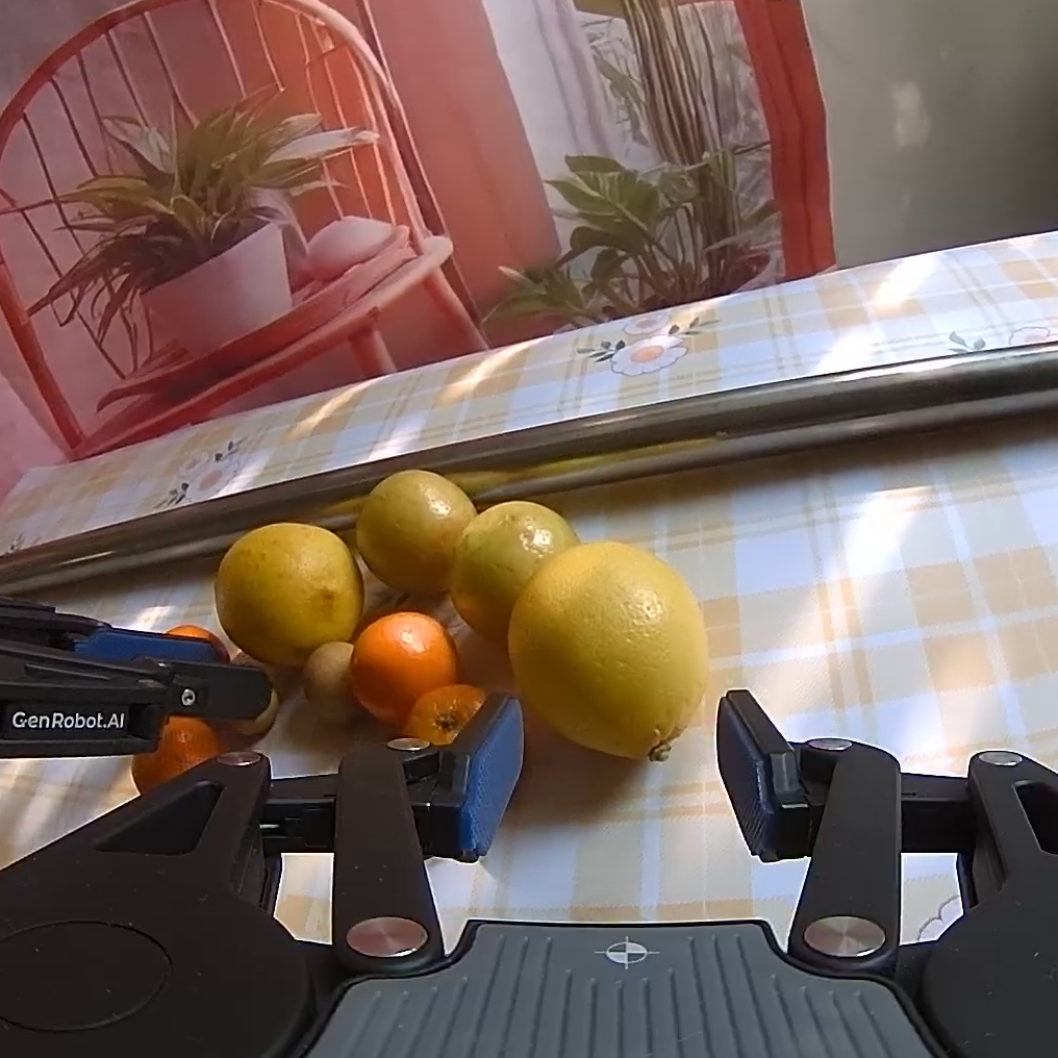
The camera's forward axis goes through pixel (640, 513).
What would the coordinates of the tangerine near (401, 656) be in the camera's reference frame (x right, y down, z forward), in m?

(-0.069, 0.041, 0.238)

